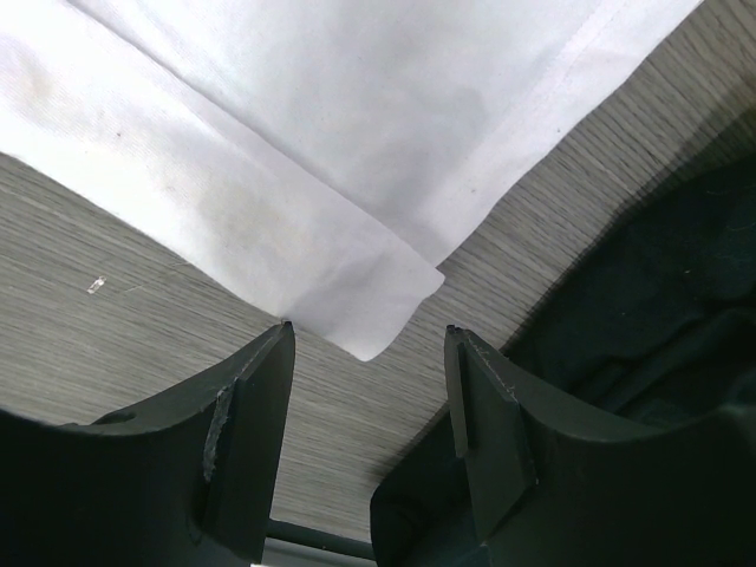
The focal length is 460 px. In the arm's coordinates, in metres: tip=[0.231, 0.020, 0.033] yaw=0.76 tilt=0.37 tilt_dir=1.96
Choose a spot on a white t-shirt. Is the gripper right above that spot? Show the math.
White t-shirt: at (356, 117)
Spot straight below the gripper: (367, 322)
Offset right in the picture: about -0.002 m
Offset up in the picture: about 0.065 m
Picture right, in the arm's axes = (cos(yaw), sin(yaw)) = (cos(0.76), sin(0.76)) = (0.725, 0.689)
Picture up, in the arm's axes = (-sin(yaw), cos(yaw)) = (-0.689, 0.725)
Move = offset right * picture right + offset up * picture up = -0.002 * (0.725, 0.689) + 0.065 * (-0.689, 0.725) = (-0.046, 0.046) m
New position = tip + move = (0.231, 0.020) + (-0.046, 0.046) = (0.185, 0.066) m
Length of the move = sqrt((-0.046)^2 + 0.046^2) = 0.065 m
Lined up (within 0.02 m)? 0.065 >= 0.02, so no
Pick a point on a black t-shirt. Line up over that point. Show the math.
Black t-shirt: at (638, 284)
Spot straight below the gripper: (367, 322)
Offset right in the picture: about 0.097 m
Offset up in the picture: about 0.008 m
Picture right, in the arm's axes = (cos(yaw), sin(yaw)) = (cos(0.76), sin(0.76)) = (0.725, 0.689)
Picture up, in the arm's axes = (-sin(yaw), cos(yaw)) = (-0.689, 0.725)
Move = offset right * picture right + offset up * picture up = 0.097 * (0.725, 0.689) + 0.008 * (-0.689, 0.725) = (0.065, 0.073) m
New position = tip + move = (0.231, 0.020) + (0.065, 0.073) = (0.296, 0.093) m
Length of the move = sqrt(0.065^2 + 0.073^2) = 0.098 m
Lined up before moving (within 0.02 m)? 0.098 >= 0.02, so no
